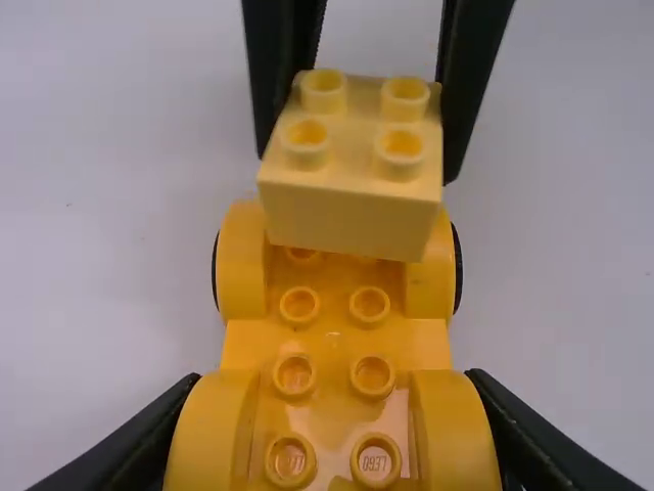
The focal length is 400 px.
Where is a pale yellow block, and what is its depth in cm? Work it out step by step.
Position in the image: (349, 210)
Endpoints: (266, 150), (441, 174)
Size in the image = sqrt((441 - 266)**2 + (174 - 150)**2) = 177 px
Actual size ~ 3.2 cm
Distance from the camera = focal length * actual size / size in the image = 400 * 3.2 / 177 = 7.2 cm
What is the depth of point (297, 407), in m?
0.08
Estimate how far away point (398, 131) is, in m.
0.07
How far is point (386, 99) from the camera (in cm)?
7.7
